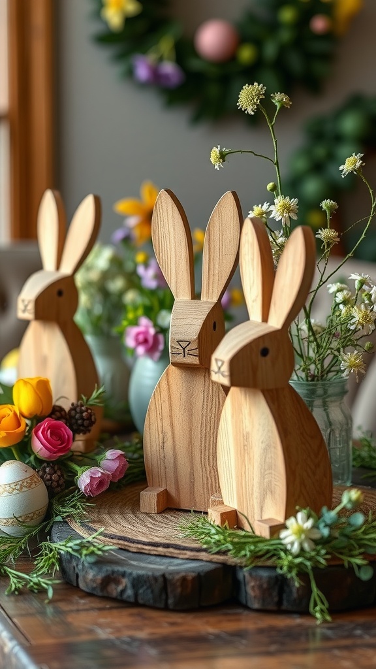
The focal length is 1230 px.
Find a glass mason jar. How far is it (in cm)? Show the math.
Pixel: (331, 421)
Opposite edges: (319, 381), (350, 483)
Apparent size = sqrt((350 - 319)^2 + (483 - 381)^2) = 107 px
True size: about 9.3 cm
Depth = focal length * true size / apparent size = 1230 * 9.3 / 107 = 106.9 cm
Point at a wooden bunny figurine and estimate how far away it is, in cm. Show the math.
Pixel: (188, 359)
Opposite edges: (178, 506), (226, 193)
Apparent size = sqrt((226 - 178)^2 + (506 - 193)^2) = 317 px
True size: about 25.8 cm
Depth = focal length * true size / apparent size = 1230 * 25.8 / 317 = 100.1 cm
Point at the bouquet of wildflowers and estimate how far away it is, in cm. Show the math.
Pixel: (348, 295)
Opposite edges: (258, 84), (356, 379)
Apparent size = sqrt((356 - 258)^2 + (379 - 84)^2) = 311 px
True size: about 25.7 cm
Depth = focal length * true size / apparent size = 1230 * 25.7 / 311 = 101.6 cm
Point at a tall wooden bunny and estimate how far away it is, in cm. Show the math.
Pixel: (266, 394)
Opposite edges: (263, 223), (266, 536)
Apparent size = sqrt((266 - 263)^2 + (536 - 223)^2) = 313 px
True size: about 23.4 cm
Depth = focal length * true size / apparent size = 1230 * 23.4 / 313 = 92.0 cm
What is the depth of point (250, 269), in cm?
92.7
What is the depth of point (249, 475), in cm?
93.6
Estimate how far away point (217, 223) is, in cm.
97.9
